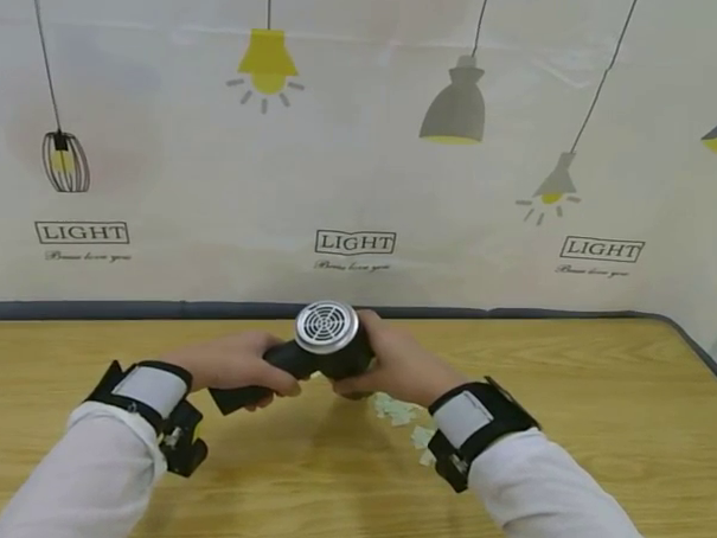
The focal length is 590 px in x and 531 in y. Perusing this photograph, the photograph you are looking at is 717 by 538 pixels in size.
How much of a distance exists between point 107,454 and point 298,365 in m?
0.190

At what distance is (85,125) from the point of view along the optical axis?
0.543 m

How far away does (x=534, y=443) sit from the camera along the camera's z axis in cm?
39.1

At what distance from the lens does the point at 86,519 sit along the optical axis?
313 millimetres

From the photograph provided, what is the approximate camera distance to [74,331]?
674 millimetres

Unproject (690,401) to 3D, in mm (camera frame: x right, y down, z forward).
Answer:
(359, 159, 663)

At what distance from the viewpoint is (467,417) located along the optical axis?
413 millimetres

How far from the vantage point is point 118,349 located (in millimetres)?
668

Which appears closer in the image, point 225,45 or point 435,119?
point 225,45

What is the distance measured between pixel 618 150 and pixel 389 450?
403 mm

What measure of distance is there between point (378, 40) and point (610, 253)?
1.277ft

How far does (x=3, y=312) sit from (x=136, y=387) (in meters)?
0.371

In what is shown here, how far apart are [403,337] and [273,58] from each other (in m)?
0.294

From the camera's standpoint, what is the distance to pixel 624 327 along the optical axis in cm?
76.0

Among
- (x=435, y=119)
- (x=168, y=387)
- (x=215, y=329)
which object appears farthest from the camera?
(x=215, y=329)

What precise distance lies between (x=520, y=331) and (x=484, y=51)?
14.59 inches

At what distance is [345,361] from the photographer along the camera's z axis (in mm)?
528

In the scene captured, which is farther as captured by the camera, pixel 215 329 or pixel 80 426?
pixel 215 329

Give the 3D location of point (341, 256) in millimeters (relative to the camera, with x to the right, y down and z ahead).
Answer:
(-20, -16, 674)

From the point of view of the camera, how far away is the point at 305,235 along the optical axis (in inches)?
25.62

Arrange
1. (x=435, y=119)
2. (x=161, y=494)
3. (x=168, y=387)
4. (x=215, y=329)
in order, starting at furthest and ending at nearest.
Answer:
(x=215, y=329) > (x=435, y=119) > (x=161, y=494) > (x=168, y=387)

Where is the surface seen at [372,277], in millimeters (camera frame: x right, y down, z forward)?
(16, 11, 702)

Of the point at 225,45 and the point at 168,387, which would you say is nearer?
the point at 168,387
